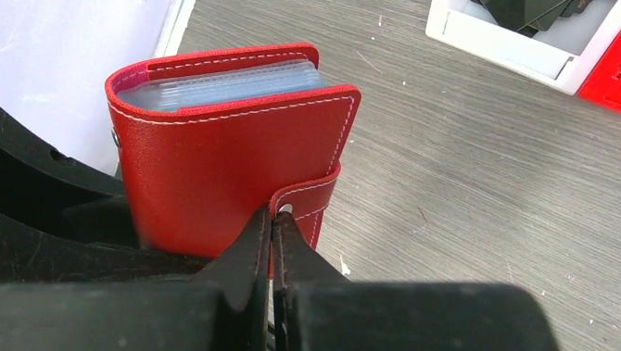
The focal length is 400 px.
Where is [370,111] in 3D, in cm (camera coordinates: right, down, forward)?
(5.7, -6.2, 39.4)

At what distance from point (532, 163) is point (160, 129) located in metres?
0.318

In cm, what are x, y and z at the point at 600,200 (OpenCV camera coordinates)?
(21.7, 1.9, 31.7)

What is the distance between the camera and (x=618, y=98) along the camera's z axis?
281 mm

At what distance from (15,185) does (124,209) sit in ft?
0.123

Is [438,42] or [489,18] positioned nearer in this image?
[489,18]

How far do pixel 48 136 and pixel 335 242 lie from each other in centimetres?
40.9

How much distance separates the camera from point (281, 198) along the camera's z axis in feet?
0.449

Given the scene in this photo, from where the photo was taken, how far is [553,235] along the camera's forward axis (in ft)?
1.080

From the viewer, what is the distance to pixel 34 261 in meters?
0.105

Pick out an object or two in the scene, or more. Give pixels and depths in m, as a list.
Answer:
- white bin [521,42]: 0.301 m

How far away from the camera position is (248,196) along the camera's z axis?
13.4 centimetres

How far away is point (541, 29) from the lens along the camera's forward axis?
323mm

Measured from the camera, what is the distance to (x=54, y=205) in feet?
0.449

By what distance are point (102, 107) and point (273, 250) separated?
0.552 meters

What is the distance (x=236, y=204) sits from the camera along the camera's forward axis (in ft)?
0.441

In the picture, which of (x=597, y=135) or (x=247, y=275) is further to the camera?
(x=597, y=135)

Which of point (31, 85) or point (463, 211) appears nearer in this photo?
point (463, 211)
